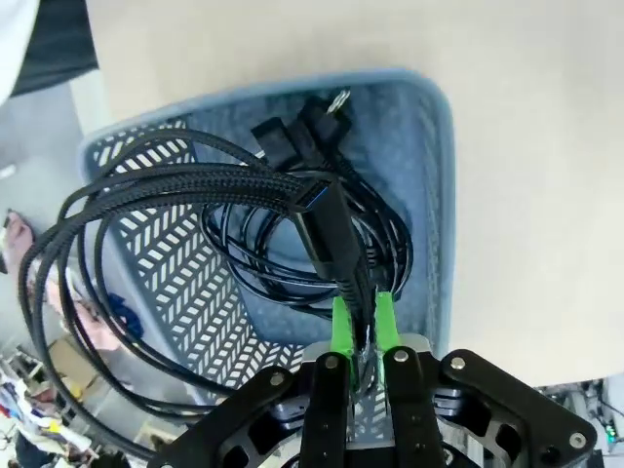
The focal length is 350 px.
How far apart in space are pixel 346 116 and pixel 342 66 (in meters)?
0.04

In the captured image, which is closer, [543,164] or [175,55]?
[543,164]

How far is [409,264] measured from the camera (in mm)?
289

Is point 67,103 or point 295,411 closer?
point 295,411

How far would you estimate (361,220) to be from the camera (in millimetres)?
260

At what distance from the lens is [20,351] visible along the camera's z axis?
7.770 ft

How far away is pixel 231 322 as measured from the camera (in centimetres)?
37.0

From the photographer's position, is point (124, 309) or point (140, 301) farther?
point (124, 309)

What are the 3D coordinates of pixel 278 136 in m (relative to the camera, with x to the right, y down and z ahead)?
(-0.022, -0.066, 0.219)

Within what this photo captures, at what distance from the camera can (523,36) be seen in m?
0.20

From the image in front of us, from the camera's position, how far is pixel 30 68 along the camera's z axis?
28.8cm

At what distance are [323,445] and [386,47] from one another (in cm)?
25.1

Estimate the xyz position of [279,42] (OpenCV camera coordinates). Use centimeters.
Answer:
(-2.6, -15.4, 24.6)

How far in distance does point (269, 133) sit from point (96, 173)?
12.3 centimetres

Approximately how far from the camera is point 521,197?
26.0 cm

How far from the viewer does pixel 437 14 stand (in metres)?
0.21

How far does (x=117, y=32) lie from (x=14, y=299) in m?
3.13
